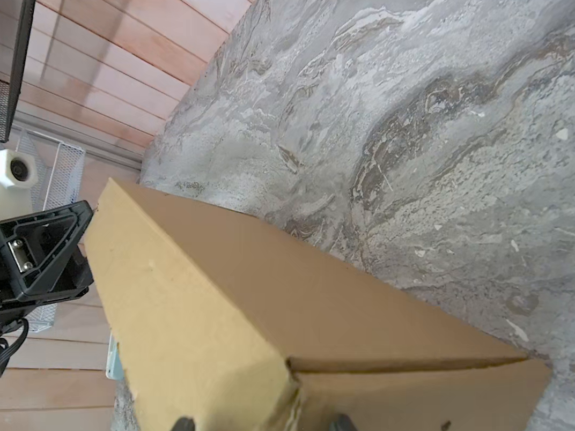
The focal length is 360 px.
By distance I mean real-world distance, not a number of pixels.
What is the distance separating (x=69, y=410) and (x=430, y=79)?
2.571 feet

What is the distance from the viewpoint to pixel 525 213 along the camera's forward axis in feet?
0.674

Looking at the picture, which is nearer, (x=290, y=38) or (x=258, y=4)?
(x=290, y=38)

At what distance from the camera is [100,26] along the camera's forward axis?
0.576m

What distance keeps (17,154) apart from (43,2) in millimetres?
346

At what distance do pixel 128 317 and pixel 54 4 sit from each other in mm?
592

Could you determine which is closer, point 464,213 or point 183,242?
point 183,242

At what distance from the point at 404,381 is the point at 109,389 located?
0.776m

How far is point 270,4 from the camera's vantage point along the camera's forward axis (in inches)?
19.48

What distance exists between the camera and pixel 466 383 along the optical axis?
0.418ft

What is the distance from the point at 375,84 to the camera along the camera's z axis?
0.312m

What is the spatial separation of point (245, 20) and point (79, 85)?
0.369 metres

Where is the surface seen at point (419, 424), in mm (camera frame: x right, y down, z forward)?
(41, 62, 115)

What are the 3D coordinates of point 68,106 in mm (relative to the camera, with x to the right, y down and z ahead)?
(-458, -211, 730)

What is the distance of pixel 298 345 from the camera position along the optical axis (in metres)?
0.096

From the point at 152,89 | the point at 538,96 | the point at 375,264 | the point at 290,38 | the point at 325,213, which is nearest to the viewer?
the point at 538,96

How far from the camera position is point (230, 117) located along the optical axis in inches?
20.25

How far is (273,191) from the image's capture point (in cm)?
39.2

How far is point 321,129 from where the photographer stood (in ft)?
1.162

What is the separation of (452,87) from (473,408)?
19.6 cm

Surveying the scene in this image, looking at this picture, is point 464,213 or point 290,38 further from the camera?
point 290,38

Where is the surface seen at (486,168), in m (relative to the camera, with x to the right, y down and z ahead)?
(0.118, -0.026, 0.227)

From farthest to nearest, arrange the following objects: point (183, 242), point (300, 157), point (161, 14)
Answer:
point (161, 14) > point (300, 157) > point (183, 242)
